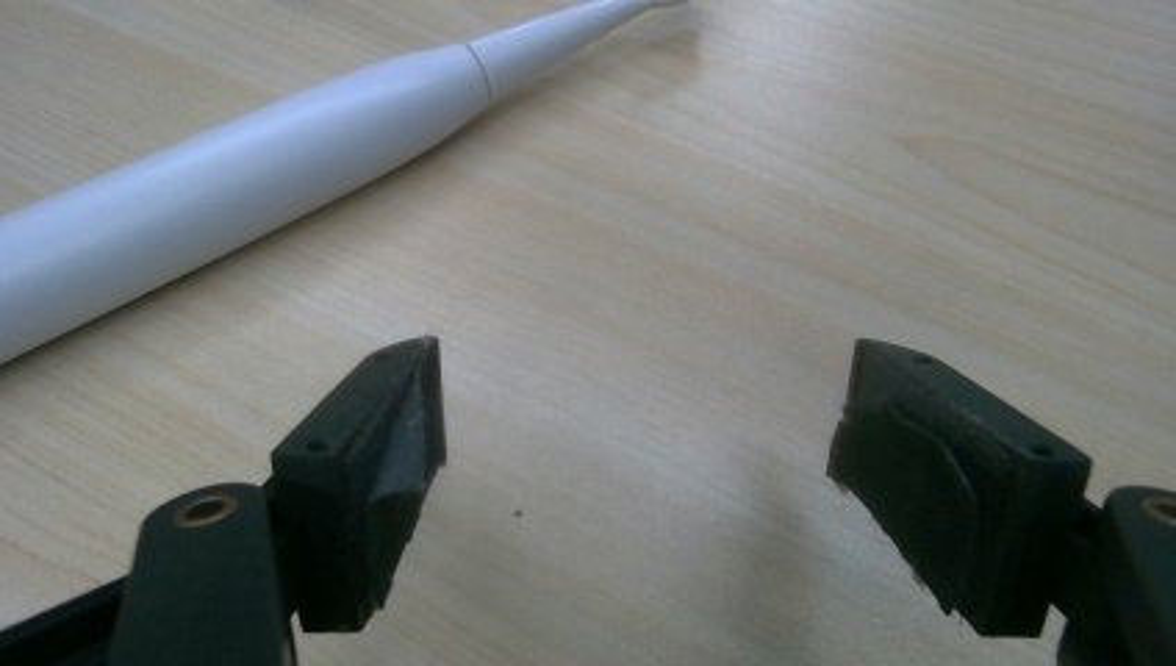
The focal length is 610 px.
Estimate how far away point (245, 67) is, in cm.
17.1
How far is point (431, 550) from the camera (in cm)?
11.5
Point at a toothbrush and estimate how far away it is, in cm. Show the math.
Position in the image: (264, 148)
Endpoints: (300, 95), (347, 192)
Span in the image = √((347 - 300)² + (192 - 95)²) = 108 px
Actual span ≈ 2.4 cm
Distance from the camera = focal length × actual span / span in the image = 610 × 2.4 / 108 = 13.6 cm
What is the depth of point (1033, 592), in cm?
6.6
